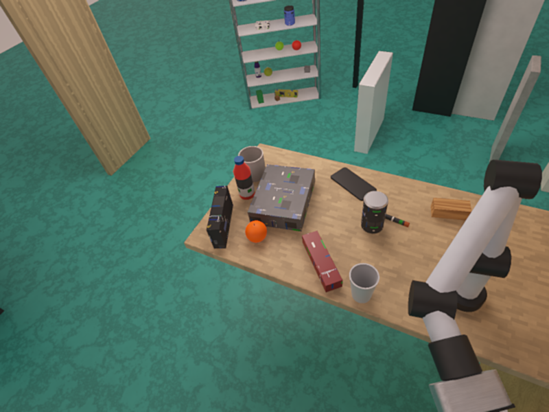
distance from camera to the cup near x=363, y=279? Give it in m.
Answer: 0.923
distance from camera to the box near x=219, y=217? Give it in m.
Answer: 1.035
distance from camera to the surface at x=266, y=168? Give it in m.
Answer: 1.203
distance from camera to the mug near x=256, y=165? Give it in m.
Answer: 1.199
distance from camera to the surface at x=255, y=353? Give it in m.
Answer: 1.524
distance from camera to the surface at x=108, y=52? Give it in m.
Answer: 2.137
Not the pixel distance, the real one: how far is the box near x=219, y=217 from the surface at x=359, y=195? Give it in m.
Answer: 0.453
